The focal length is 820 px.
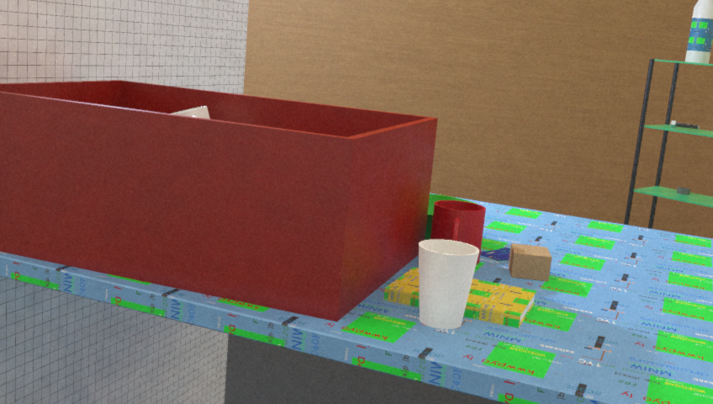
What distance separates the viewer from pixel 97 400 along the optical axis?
1.70 meters

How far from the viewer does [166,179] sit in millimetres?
1026

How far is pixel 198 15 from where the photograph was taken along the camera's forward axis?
1.81 metres

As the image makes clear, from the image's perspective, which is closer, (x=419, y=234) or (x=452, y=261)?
(x=452, y=261)

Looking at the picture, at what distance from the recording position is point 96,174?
106.0cm

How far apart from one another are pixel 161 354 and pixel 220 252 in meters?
0.97

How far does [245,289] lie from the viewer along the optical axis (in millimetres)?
1013

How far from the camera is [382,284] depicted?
1145 millimetres

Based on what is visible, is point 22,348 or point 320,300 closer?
point 320,300

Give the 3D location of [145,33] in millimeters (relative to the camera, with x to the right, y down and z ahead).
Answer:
(-427, -342, 1657)

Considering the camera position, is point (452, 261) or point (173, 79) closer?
point (452, 261)

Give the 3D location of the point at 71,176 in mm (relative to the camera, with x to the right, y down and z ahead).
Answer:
(-375, -34, 1074)

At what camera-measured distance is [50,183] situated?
108.7cm

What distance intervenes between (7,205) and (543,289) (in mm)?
762

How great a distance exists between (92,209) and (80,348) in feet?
2.14

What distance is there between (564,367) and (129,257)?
1.835 feet

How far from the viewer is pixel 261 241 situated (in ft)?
3.26

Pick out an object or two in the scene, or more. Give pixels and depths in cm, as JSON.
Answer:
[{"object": "card", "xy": [497, 254], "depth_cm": 136.6}, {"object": "mug", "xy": [458, 222], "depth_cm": 124.1}, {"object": "cup", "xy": [445, 281], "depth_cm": 96.7}, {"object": "box", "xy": [530, 262], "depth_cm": 123.0}]
